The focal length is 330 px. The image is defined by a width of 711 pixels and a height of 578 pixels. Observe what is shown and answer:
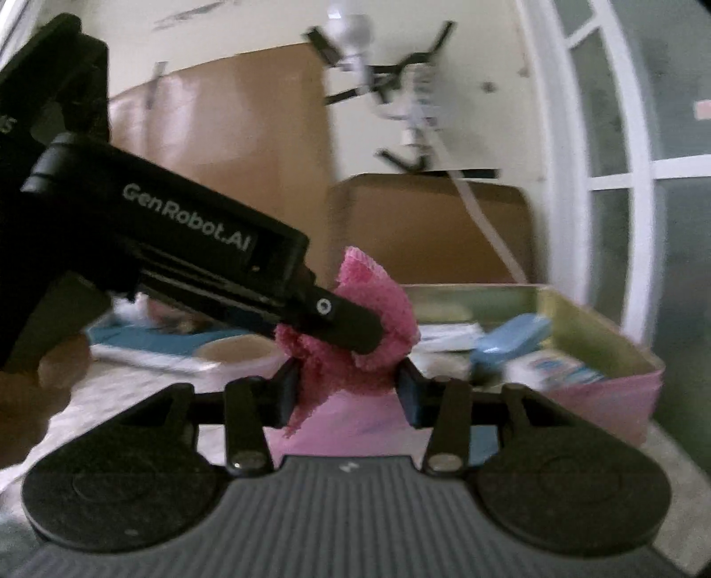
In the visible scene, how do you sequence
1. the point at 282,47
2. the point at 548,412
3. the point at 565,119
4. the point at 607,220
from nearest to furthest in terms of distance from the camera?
the point at 548,412
the point at 607,220
the point at 565,119
the point at 282,47

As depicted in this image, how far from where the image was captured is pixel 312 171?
1.822 feet

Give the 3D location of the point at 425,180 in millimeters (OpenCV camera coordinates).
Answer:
(132, -173, 531)

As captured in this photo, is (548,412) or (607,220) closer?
(548,412)

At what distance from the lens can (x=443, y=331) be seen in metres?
0.423

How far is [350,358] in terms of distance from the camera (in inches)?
4.91

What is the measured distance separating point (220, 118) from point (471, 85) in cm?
48.5

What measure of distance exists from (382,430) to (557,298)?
34.2 centimetres

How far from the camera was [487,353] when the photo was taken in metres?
0.312

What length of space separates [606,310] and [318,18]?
75.3 centimetres

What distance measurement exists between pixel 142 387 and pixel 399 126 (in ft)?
1.842

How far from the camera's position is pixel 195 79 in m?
0.538

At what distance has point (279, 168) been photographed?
0.558m

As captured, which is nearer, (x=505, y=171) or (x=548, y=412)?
(x=548, y=412)

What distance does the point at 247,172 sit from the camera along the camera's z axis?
564 millimetres

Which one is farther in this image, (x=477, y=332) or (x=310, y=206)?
(x=310, y=206)

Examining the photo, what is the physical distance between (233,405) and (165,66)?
2.596 ft

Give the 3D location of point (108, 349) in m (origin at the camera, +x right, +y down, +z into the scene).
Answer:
(-0.377, 0.107, 0.411)

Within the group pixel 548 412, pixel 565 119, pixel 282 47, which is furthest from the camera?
pixel 282 47

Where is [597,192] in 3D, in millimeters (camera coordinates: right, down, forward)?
(423, -152, 424)

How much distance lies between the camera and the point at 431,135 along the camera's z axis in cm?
49.9

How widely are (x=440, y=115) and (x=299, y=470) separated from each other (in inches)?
21.56

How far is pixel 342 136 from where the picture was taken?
54.8cm
